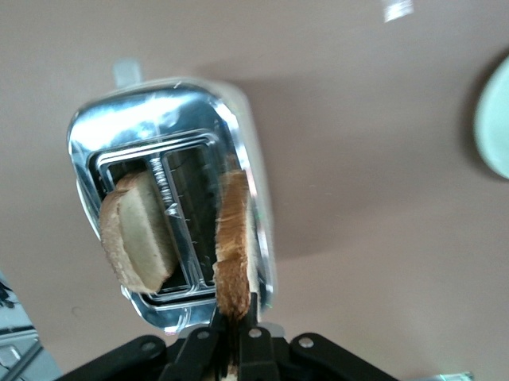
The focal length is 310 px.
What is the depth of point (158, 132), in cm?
24.9
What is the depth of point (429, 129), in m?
0.425
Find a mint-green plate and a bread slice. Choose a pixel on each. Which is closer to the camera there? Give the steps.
Mint-green plate: pixel (491, 113), depth ~ 40.4 cm
Bread slice: pixel (137, 242), depth ~ 25.9 cm
Compare the depths: 25.9 < 40.4
Closer: bread slice
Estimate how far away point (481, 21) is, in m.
0.379
